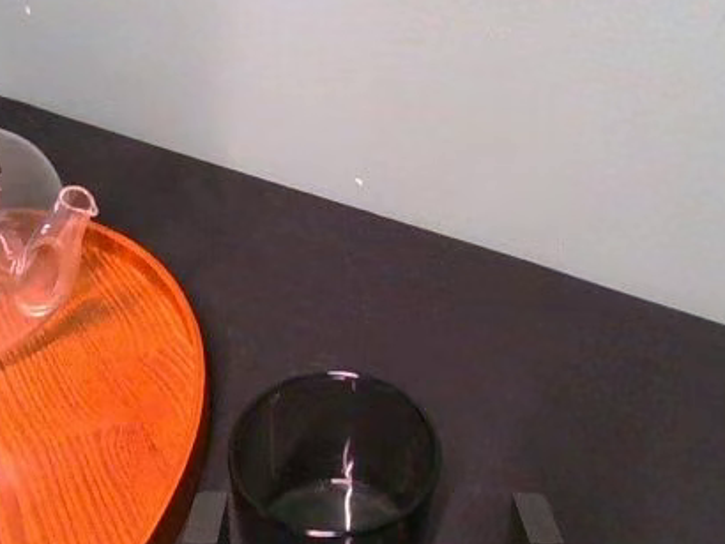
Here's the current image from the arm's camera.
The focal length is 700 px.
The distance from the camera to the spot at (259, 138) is 47 centimetres.
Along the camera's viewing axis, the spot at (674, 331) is 35 centimetres out.
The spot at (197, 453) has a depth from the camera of 27 centimetres.
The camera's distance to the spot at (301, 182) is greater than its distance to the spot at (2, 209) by 18 centimetres.
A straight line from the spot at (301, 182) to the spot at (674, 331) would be 25 centimetres long.
